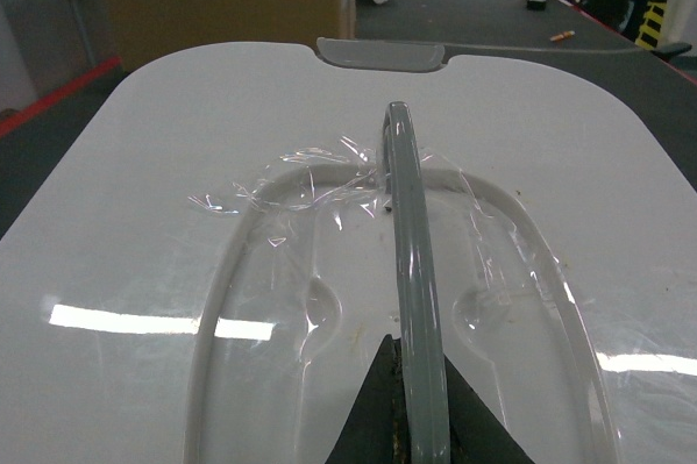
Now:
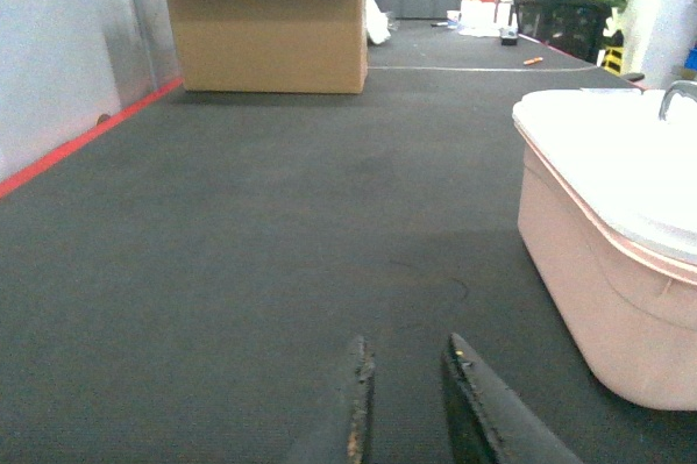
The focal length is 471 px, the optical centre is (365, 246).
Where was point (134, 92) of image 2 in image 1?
[57, 74]
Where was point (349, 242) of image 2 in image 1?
hidden
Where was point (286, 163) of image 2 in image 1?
hidden
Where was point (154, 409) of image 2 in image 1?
out of view
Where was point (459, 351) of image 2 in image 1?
on the gripper
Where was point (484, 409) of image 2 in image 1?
on the gripper
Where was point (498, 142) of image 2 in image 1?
hidden
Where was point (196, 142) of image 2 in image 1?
hidden
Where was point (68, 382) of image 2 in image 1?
out of view
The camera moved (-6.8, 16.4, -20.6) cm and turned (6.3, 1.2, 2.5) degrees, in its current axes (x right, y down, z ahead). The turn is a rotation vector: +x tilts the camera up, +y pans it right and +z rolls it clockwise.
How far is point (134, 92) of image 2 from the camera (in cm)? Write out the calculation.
Same point in image 1: (57, 74)
Lens distortion: small
Without the rotation = (57, 74) rotated by (-6.3, -1.2, -2.5) degrees = (47, 142)
Disparity in x = 47 - 134 = -87 px
Pixels from centre = 47 - 365 = -318 px
Depth = (focal length × move right - pixels from centre × move ahead) / disparity = (471 × (-6.8) - (-318) × (-20.6)) / (-87) = (-3202.8 - 6550.8) / (-87) = -9753.6 / (-87) = 112.1 cm
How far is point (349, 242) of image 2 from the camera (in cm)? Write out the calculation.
Same point in image 1: hidden, so can't triangulate
Estimated depth ≈ 55.7 cm
